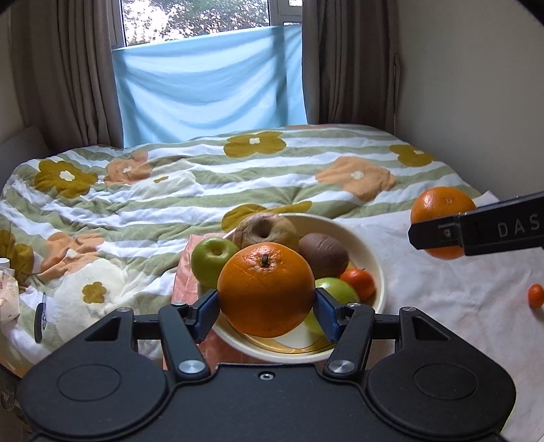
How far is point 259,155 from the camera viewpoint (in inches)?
38.18

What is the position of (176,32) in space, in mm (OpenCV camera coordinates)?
(-511, -1155, 1015)

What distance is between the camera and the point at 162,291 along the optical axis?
0.513 meters

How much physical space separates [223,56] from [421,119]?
1.152m

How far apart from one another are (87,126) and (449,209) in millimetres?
1586

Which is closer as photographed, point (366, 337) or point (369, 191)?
point (366, 337)

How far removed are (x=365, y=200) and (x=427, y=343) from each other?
2.416 ft

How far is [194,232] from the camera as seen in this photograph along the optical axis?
0.683 meters

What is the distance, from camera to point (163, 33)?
1000mm

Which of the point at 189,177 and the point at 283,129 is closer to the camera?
the point at 189,177

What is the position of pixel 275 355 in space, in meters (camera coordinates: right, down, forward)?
(0.008, 0.100, 0.197)

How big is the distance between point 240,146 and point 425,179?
757 millimetres

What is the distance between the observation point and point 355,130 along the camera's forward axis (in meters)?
1.188

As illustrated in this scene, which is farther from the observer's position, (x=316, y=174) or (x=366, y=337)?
(x=316, y=174)

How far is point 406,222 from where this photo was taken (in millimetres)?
361

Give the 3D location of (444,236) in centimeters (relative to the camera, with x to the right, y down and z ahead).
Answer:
(9.7, 0.0, 11.4)

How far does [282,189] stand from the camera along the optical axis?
2.621 feet

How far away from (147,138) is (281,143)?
896 mm

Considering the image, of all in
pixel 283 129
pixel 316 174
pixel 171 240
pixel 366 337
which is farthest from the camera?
pixel 283 129

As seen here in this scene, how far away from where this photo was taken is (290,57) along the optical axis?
1.232 metres

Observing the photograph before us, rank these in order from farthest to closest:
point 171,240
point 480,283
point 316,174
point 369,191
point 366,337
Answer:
point 316,174, point 369,191, point 171,240, point 480,283, point 366,337

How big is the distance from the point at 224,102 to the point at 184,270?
1331mm

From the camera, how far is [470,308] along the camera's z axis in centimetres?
23.2
